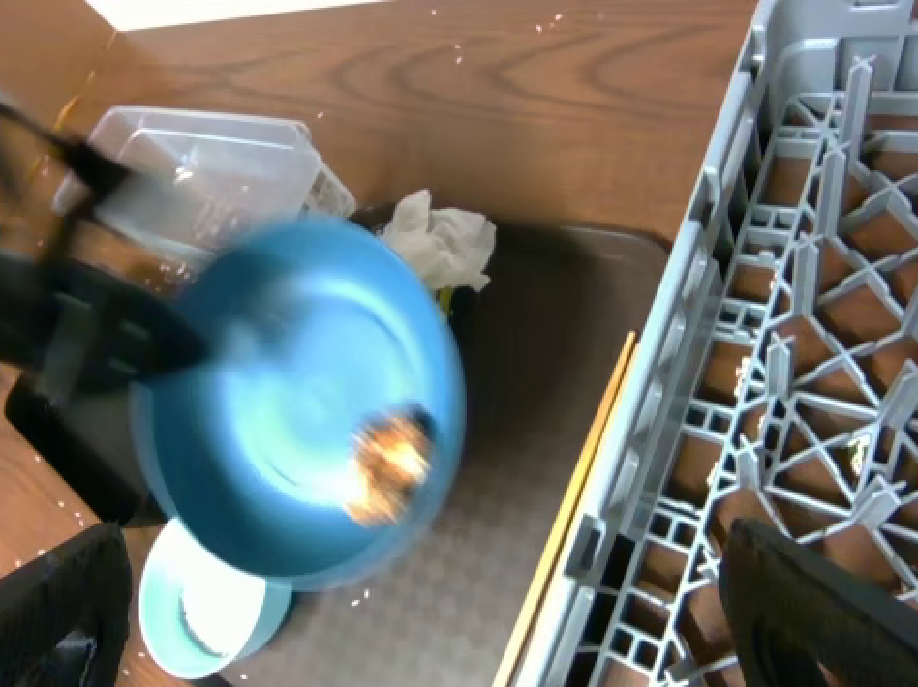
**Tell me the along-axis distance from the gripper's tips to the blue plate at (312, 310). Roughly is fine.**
Around 293mm.

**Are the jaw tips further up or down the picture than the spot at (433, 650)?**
Up.

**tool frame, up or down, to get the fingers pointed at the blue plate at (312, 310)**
Down.

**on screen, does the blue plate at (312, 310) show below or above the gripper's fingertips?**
Above.

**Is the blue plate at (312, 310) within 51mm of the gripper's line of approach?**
Nope.

